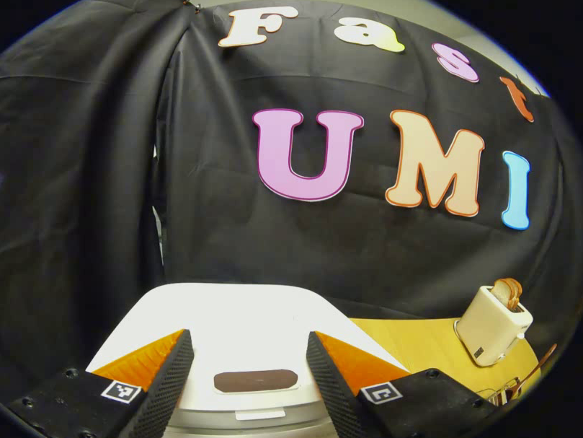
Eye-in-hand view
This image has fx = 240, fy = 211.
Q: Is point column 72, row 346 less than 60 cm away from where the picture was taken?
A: Yes.
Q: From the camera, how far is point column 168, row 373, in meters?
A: 0.075 m.
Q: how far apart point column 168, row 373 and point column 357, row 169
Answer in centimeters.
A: 51.4 cm.
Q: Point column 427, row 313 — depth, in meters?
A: 0.536 m.
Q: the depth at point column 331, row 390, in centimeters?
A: 8.2 cm.
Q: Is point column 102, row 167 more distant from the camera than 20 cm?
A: Yes.
